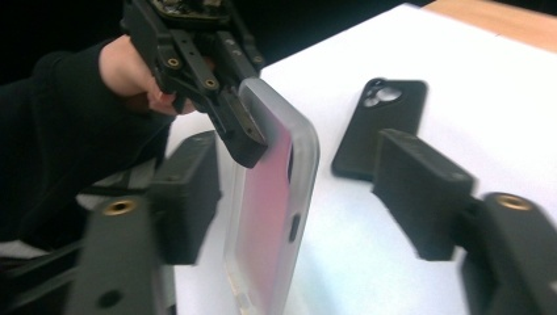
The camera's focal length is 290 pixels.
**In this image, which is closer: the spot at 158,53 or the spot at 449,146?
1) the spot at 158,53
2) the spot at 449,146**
1

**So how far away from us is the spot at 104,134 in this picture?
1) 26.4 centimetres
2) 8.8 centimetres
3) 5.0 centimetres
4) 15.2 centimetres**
1

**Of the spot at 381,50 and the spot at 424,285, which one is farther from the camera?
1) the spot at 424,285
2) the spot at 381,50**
2

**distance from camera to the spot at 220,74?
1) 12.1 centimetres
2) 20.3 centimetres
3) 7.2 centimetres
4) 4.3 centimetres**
2

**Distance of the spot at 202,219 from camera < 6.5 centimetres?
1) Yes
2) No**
2

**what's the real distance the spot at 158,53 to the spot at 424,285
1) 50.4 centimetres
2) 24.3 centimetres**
2

